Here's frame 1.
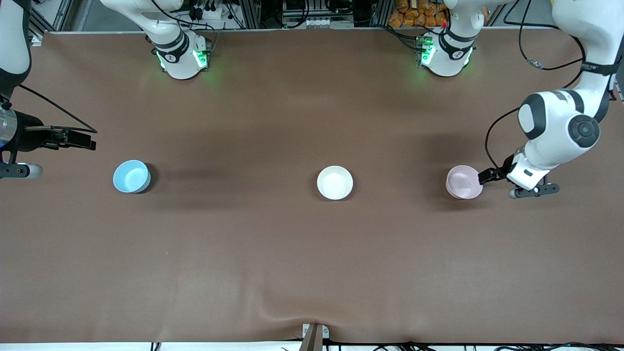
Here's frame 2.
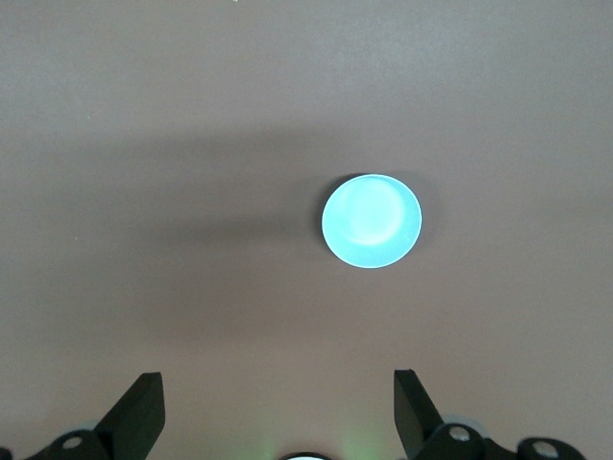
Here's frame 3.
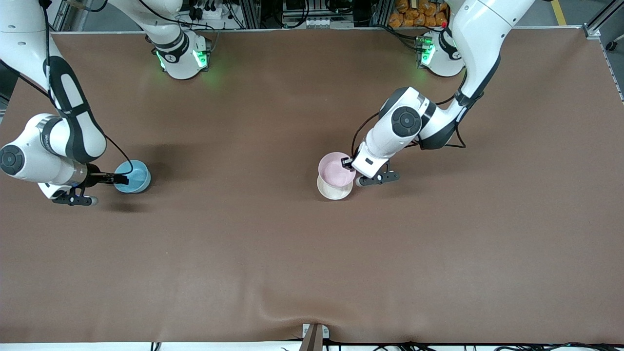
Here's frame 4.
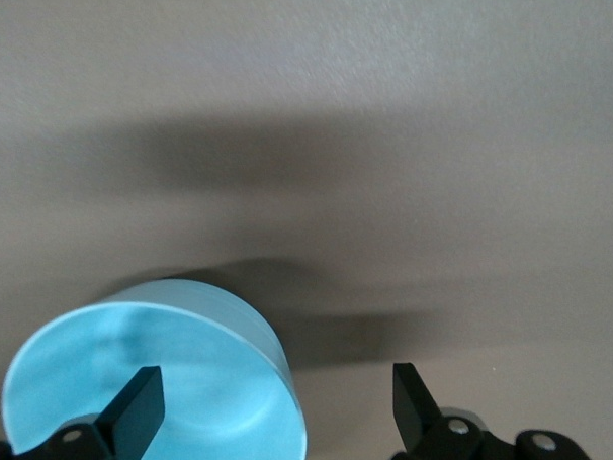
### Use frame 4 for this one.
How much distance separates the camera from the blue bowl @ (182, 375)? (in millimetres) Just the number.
201

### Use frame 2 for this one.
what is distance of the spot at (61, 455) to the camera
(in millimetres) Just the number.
97

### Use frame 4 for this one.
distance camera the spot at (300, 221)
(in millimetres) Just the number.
176

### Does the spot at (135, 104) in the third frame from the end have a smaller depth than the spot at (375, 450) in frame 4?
Nope.

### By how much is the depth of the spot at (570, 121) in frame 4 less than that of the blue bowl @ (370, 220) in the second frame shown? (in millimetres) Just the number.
360

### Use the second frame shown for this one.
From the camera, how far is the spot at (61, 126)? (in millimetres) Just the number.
495

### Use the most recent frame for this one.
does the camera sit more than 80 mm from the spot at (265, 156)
Yep.

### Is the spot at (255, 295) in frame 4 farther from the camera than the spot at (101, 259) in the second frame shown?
Nope.

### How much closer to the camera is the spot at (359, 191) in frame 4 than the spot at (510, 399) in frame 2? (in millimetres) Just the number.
443

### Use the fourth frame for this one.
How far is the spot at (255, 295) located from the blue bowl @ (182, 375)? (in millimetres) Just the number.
61

